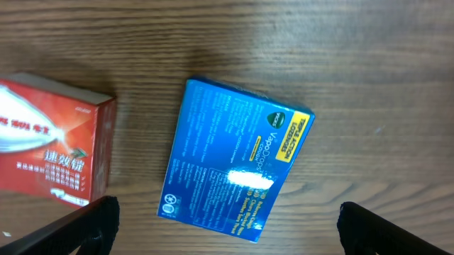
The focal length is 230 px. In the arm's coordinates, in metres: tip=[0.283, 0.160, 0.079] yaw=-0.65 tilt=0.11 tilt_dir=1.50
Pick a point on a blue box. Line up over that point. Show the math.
Blue box: at (242, 133)
Where the gripper would land: (232, 148)
Gap right in the picture: about 0.006 m
Gap up in the picture: about 0.010 m
Picture right, in the arm's axes = (cos(yaw), sin(yaw)) = (cos(-0.65), sin(-0.65)) = (0.796, -0.605)
Picture up, in the arm's axes = (-sin(yaw), cos(yaw)) = (0.605, 0.796)
Move = gap right * picture right + gap up * picture up = 0.006 * (0.796, -0.605) + 0.010 * (0.605, 0.796) = (0.011, 0.004) m
Target = tip + move = (0.283, 0.160) + (0.011, 0.004) = (0.294, 0.164) m
Distance to move = sqrt(0.011^2 + 0.004^2) = 0.012 m
Lined up before moving (within 0.02 m)? 0.012 < 0.02, so yes
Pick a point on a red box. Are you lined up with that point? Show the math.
Red box: at (57, 116)
Where the gripper would land: (232, 148)
Gap right in the picture: about -0.114 m
Gap up in the picture: about 0.019 m
Picture right, in the arm's axes = (cos(yaw), sin(yaw)) = (cos(-0.65), sin(-0.65)) = (0.796, -0.605)
Picture up, in the arm's axes = (-sin(yaw), cos(yaw)) = (0.605, 0.796)
Move = gap right * picture right + gap up * picture up = -0.114 * (0.796, -0.605) + 0.019 * (0.605, 0.796) = (-0.079, 0.084) m
Target = tip + move = (0.283, 0.160) + (-0.079, 0.084) = (0.204, 0.244) m
Distance to move = sqrt((-0.079)^2 + 0.084^2) = 0.115 m
Lined up (within 0.02 m)? 0.115 >= 0.02, so no
